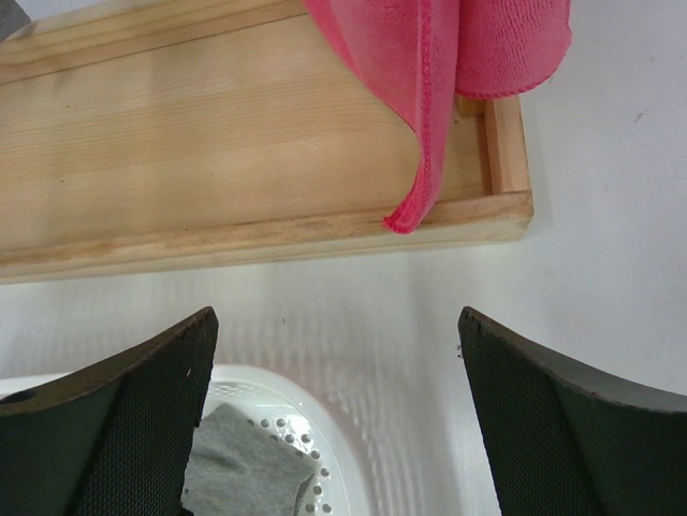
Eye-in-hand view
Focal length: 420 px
**Question:** am I lined up on the red towel at (419, 53) to within 5 centimeters
Return a boolean.
**Answer:** false

**Question:** Tell me whether the jaws would still fall short of the red towel at (419, 53) once pushed 10 centimeters along their axis. Return a boolean.
**Answer:** false

**Question:** What distance is the grey sock at (242, 473) from the camera at? Use a full sentence.
**Answer:** The grey sock at (242, 473) sits 27.4 centimeters from the camera.

**Question:** Looking down from my wrist, is the grey sock at (242, 473) off to my left? Return a boolean.
**Answer:** true

